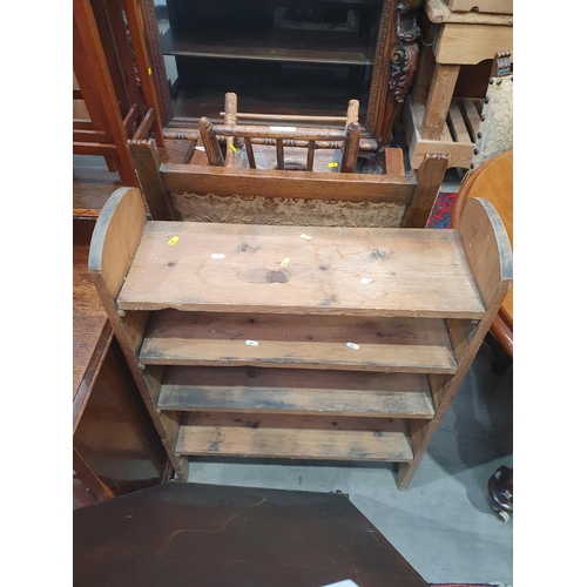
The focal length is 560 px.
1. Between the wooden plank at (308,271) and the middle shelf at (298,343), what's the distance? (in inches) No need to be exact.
Roughly 9 in in a straight line.
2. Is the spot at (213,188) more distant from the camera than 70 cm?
Yes.
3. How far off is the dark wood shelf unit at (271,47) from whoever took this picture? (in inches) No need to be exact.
The depth is 96 in.
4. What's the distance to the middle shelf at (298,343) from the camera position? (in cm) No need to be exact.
It's roughly 133 cm from the lens.
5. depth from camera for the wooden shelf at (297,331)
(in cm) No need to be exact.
Approximately 136 cm.
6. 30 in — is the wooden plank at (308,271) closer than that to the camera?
No.
